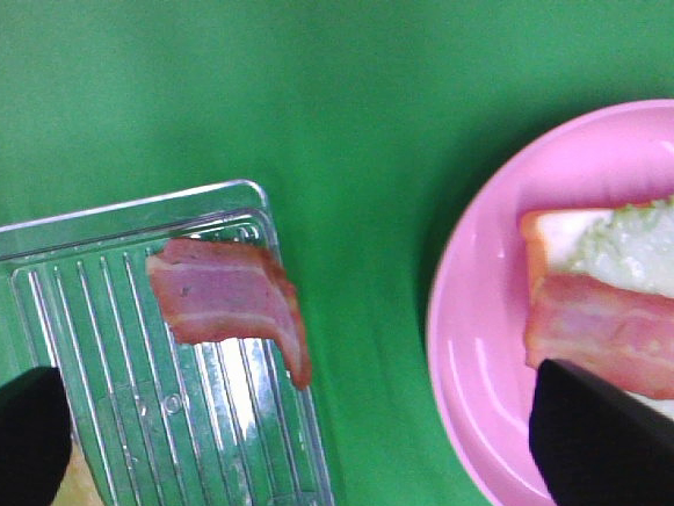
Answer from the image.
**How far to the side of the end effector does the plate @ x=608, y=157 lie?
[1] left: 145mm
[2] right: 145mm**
2

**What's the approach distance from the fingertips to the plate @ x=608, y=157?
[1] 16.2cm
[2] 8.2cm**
1

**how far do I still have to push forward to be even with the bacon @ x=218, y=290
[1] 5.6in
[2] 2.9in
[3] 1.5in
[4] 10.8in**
1

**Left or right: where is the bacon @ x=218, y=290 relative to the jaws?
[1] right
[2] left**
2

